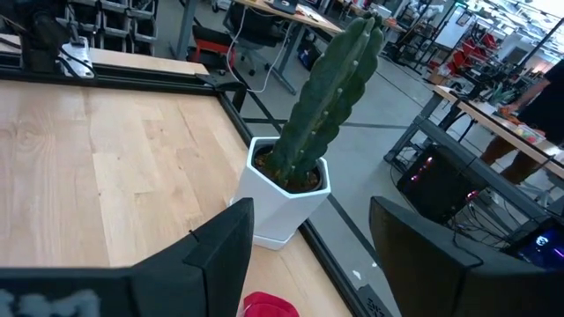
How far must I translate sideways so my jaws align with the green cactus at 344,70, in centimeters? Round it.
6 centimeters to the right
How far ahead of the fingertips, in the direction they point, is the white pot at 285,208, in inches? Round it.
10 inches
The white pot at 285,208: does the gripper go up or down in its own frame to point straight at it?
down
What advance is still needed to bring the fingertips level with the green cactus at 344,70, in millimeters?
244 millimeters
